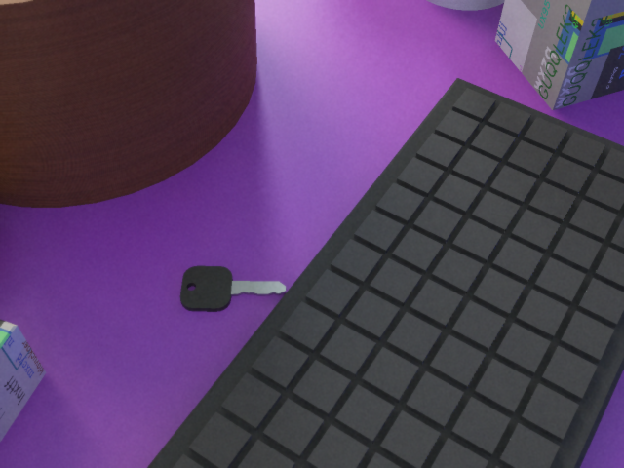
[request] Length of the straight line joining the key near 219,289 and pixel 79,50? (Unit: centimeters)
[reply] 11.3 cm.
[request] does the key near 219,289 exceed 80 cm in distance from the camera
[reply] No.
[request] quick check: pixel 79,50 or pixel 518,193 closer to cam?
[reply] Pixel 79,50.
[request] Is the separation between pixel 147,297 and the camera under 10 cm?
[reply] No.
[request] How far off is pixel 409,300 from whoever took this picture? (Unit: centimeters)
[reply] 31.0 cm.
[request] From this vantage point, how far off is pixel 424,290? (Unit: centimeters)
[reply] 31.0 cm.
